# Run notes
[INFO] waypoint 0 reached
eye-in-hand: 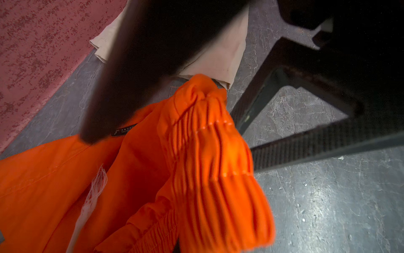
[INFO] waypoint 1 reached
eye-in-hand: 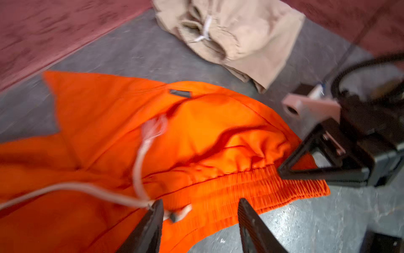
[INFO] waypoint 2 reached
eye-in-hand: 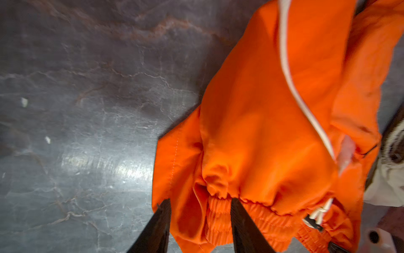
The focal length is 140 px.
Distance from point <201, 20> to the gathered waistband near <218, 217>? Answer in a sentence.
Measured point to point, the gathered waistband near <218, 217> and point <201, 20> are 6.8 in apart.
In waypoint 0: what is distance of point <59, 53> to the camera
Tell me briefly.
Point <59, 53> is at a depth of 12.3 in.
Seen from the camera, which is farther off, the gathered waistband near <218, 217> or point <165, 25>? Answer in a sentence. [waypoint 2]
Of the gathered waistband near <218, 217> and point <165, 25>, the one with the larger depth is the gathered waistband near <218, 217>.
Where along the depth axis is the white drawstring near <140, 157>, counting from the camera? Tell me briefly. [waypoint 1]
The white drawstring near <140, 157> sits 8.0 in from the camera.
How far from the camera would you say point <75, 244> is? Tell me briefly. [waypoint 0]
The z-distance from the camera to point <75, 244> is 6.1 in.
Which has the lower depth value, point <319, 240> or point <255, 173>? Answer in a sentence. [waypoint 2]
Of point <319, 240> and point <255, 173>, nearest the camera position is point <255, 173>.
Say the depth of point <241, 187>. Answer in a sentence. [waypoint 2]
The estimated depth of point <241, 187> from the camera is 5.4 in.
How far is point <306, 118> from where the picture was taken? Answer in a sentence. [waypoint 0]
Judging by eye, point <306, 118> is 8.6 in from the camera.
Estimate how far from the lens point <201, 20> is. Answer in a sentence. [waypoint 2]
Relative to the camera, point <201, 20> sits at a depth of 5.0 in.
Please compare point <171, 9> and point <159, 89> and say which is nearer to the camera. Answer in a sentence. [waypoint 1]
Checking point <171, 9> against point <159, 89>, the one with less depth is point <159, 89>.
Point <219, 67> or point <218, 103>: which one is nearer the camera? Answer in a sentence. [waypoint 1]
Comparing point <219, 67> and point <218, 103>, the smaller distance from the camera belongs to point <218, 103>.
